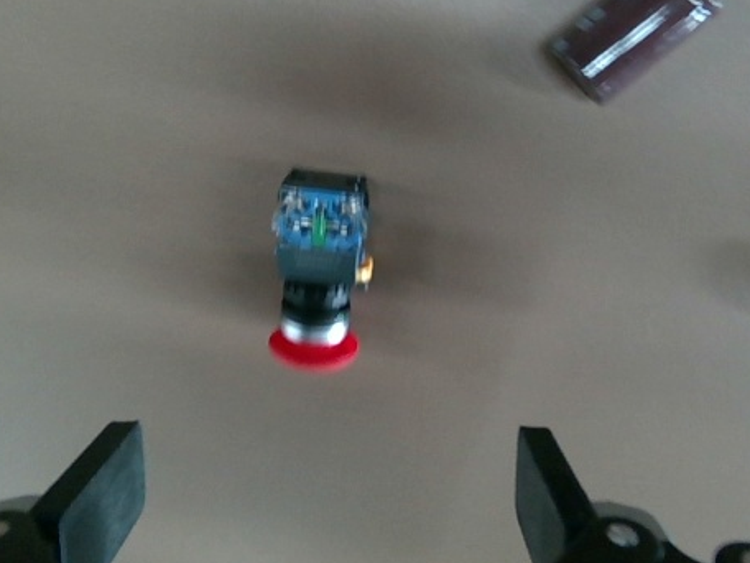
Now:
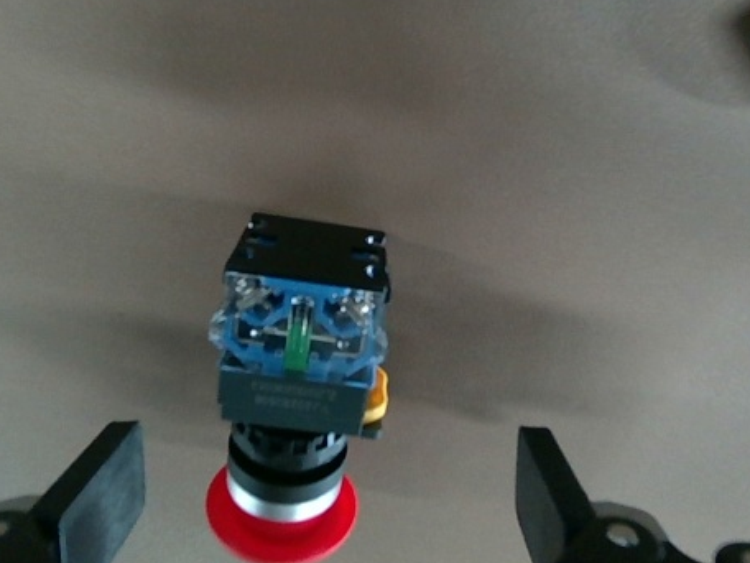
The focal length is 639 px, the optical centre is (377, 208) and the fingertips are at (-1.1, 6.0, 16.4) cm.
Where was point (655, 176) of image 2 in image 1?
[515, 136]
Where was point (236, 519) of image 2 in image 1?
[288, 347]
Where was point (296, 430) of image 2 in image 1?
[319, 284]
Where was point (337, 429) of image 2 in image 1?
[342, 282]
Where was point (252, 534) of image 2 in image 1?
[298, 354]
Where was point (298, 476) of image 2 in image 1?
[321, 312]
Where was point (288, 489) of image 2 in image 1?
[317, 324]
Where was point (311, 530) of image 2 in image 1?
[333, 352]
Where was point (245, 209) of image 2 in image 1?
[288, 164]
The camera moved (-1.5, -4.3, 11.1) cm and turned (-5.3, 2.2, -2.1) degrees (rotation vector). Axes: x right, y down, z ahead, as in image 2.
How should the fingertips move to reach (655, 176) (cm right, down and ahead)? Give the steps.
Same point in image 1: (515, 136)
Lens distortion: small
Without the rotation = (515, 136) rotated by (5.3, -2.2, 2.1) degrees = (495, 81)
Disparity in x = 495 − 655 = -160 px
Pixels from centre = 495 − 377 = 118 px
Depth = (focal length × move right − pixels from centre × move ahead) / disparity = (639 × (-1.5) − 118 × 11.1) / (-160) = (-958.5 − 1309.8) / (-160) = -2268.3 / (-160) = 14.2 cm
Right of the camera = (x − centre x) × depth / focal length = (655 − 377) × 14.2 / 639 = 6.2 cm
Down from the camera = (y − centre y) × depth / focal length = (176 − 208) × 14.2 / 639 = -0.7 cm
From the fingertips = (right, down, depth) − fingertips = (6.2, -0.7, 14.2) − (-1.1, 6.0, 16.4) = (7.3, -6.7, -2.2) cm
If I closed now, would that point be between the fingertips? no
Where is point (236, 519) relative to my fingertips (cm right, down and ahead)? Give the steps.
Same point in image 1: (288, 347)
Lens distortion: small
Without the rotation = (288, 347) rotated by (5.3, -2.2, 2.1) degrees = (260, 283)
Disparity in y = 283 − 519 = -236 px
Pixels from centre = 283 − 208 = 75 px
Depth = (focal length × move down − pixels from centre × move ahead) / disparity = (639 × (-4.3) − 75 × 11.1) / (-236) = (-2747.7 − 832.5) / (-236) = -3580.2 / (-236) = 15.2 cm
Right of the camera = (x − centre x) × depth / focal length = (236 − 377) × 15.2 / 639 = -3.4 cm
Down from the camera = (y − centre y) × depth / focal length = (519 − 208) × 15.2 / 639 = 7.4 cm
From the fingertips = (right, down, depth) − fingertips = (-3.4, 7.4, 15.2) − (-1.1, 6.0, 16.4) = (-2.3, 1.4, -1.2) cm
If I closed now, would that point be between the fingertips? maybe
